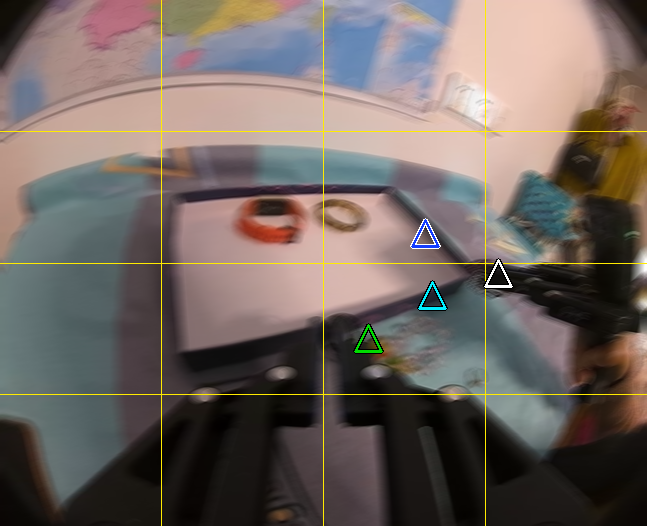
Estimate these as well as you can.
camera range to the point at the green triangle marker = 20 cm
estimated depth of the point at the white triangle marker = 18 cm
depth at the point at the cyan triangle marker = 23 cm
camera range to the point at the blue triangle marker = 32 cm
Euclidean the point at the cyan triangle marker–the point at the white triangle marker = 7 cm
